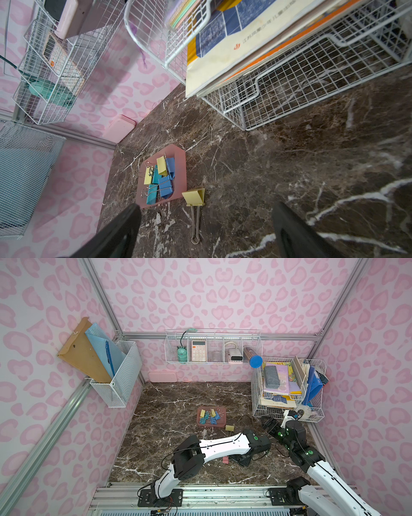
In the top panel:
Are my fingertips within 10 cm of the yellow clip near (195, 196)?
No
